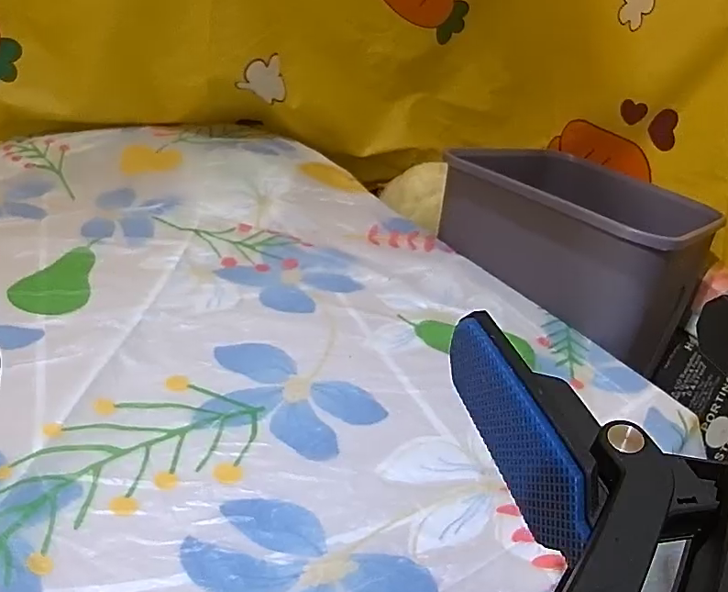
depth of pixel 612,375
(in millimetres)
357mm or so.
Work out how far pixel 314,20 is from pixel 352,71. (in millimetres)
Around 89mm.
What's the z-distance of pixel 165,545 from the camera, in millimetres?
Pixel 165,545 sits about 213mm away.
Is pixel 145,296 at less than 800mm from the camera?
Yes
